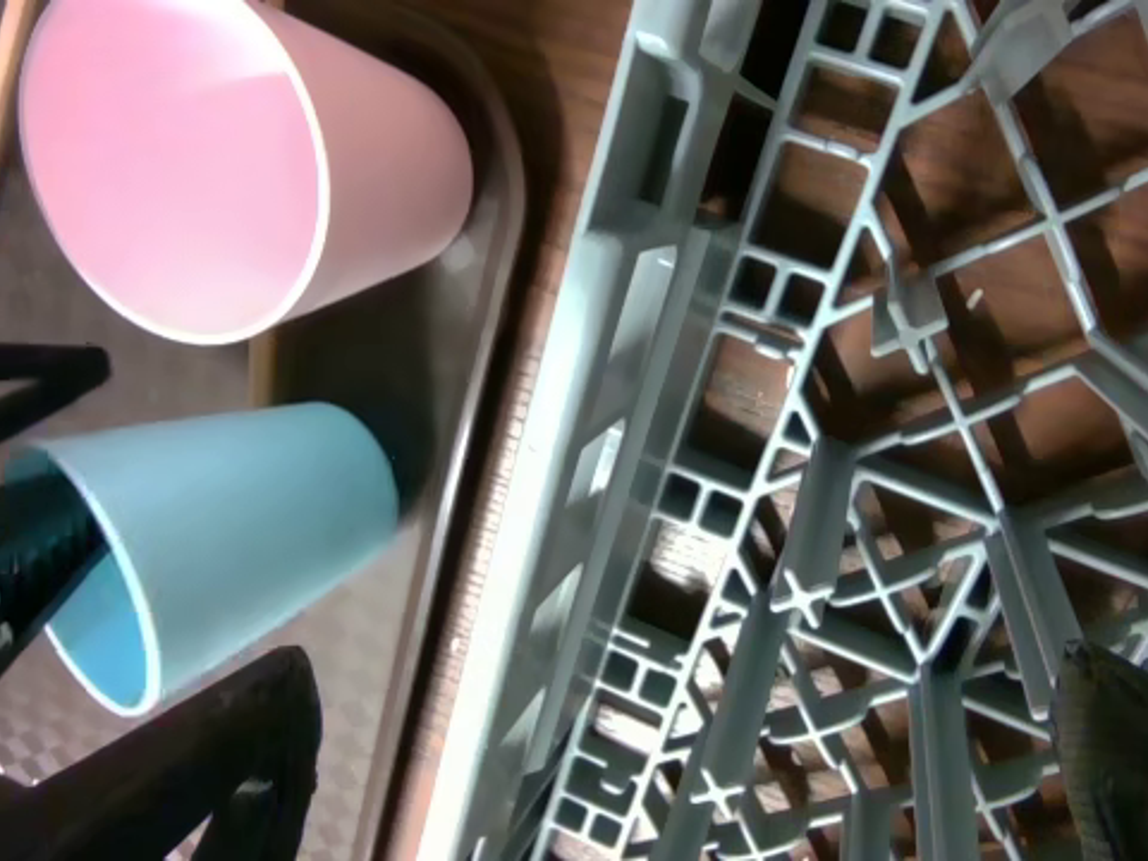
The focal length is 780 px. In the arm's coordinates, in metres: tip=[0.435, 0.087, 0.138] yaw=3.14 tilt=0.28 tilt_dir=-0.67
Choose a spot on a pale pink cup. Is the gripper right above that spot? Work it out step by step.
Pale pink cup: pixel (249, 159)
Spot straight below the gripper: (794, 435)
Offset right in the picture ≈ -0.147 m
Offset up in the picture ≈ 0.074 m
Picture right, in the arm's axes = (cos(yaw), sin(yaw)) = (cos(3.14), sin(3.14)) = (-1.000, 0.002)
Picture up, in the arm's axes = (-sin(yaw), cos(yaw)) = (-0.002, -1.000)
Move = offset right * picture right + offset up * picture up = -0.147 * (-1.000, 0.002) + 0.074 * (-0.002, -1.000) = (0.147, -0.074) m
New position = tip + move = (0.435, 0.087) + (0.147, -0.074) = (0.582, 0.013) m
Distance to move = sqrt(0.147^2 + (-0.074)^2) = 0.165 m
Lined up (within 0.02 m)? 0.165 >= 0.02, so no
